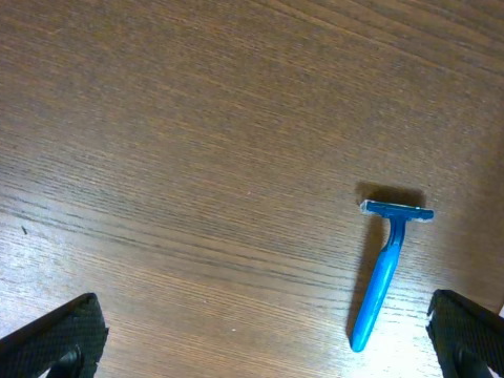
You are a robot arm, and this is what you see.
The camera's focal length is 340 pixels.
The lateral shift required before the jaws line up with the blue razor at (399, 213) is 7.8cm to the right.
The range from the camera to the blue razor at (399, 213) is 20.4cm.
